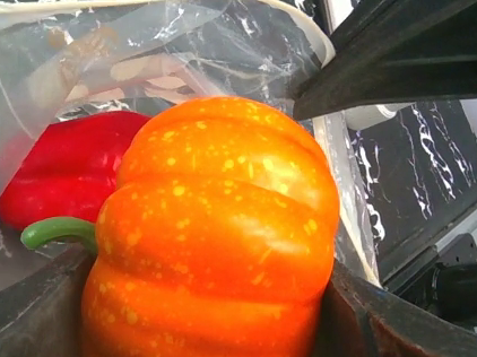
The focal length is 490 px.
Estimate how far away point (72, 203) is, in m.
0.229
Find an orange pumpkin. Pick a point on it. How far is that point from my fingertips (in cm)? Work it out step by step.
Where the fingertips would meet: pixel (199, 253), depth ≈ 14.9 cm
Orange pumpkin: pixel (217, 224), depth ≈ 9.3 cm
Forward = object depth - fingertip depth = 9.3 - 14.9 = -5.6 cm
Right of the fingertips ≈ 0.4 cm
Down from the fingertips ≈ -1.2 cm
Distance = √(forward² + right² + down²) = √((-5.6)² + 0.4² + (-1.2)²) = 5.7 cm
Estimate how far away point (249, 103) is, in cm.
11.8
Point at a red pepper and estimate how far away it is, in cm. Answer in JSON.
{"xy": [61, 184], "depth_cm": 23.2}
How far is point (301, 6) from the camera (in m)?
0.485
